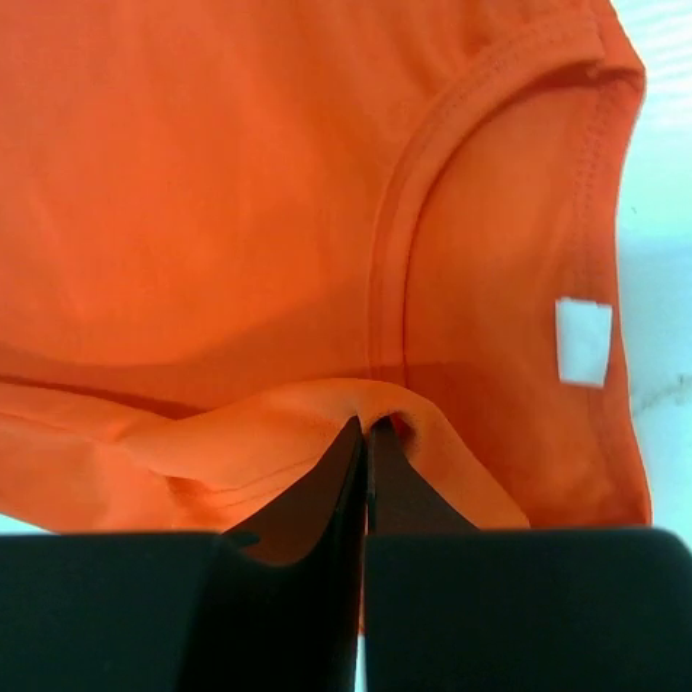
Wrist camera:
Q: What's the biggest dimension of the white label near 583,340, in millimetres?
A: 27 mm.
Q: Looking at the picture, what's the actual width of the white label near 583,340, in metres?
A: 0.016 m.
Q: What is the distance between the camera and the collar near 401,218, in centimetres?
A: 19.7 cm.
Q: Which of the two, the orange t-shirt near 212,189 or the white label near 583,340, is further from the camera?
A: The orange t-shirt.
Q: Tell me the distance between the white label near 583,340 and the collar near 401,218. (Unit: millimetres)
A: 73 mm.
